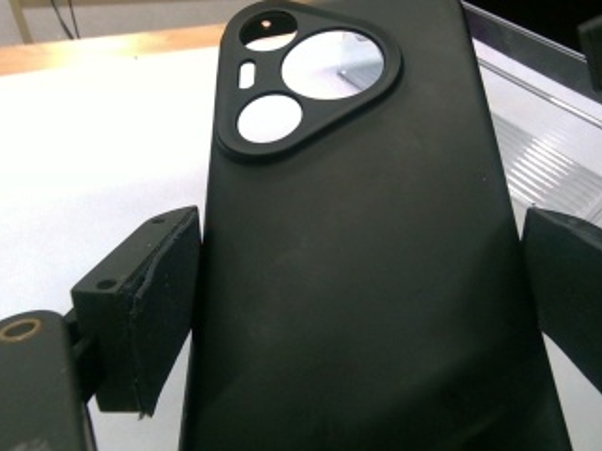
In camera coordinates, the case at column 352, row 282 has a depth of 84mm.
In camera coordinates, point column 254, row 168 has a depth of 96mm.
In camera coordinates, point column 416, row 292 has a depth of 82mm.
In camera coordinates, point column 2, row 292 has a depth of 191mm.
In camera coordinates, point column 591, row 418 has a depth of 177mm.
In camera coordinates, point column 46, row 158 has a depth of 259mm.
